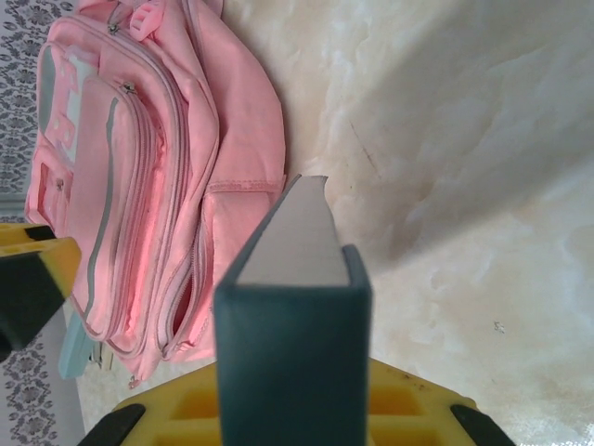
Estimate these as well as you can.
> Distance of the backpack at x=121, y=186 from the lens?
10.8 in
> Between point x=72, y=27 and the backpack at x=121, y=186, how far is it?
9.0 in
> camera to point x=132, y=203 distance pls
10.6 in
